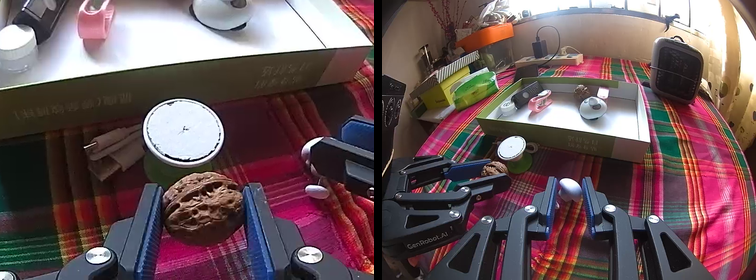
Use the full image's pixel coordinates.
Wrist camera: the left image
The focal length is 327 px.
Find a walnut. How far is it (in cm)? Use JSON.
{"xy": [202, 212], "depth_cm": 10.6}
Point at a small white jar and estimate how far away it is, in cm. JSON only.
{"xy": [16, 48], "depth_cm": 16.5}
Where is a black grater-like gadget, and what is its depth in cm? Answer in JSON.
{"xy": [47, 3], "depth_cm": 19.3}
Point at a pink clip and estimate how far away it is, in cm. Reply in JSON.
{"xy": [96, 10], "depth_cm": 19.6}
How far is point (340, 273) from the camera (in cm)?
6.9
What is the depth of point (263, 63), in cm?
17.3
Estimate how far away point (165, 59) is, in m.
0.20
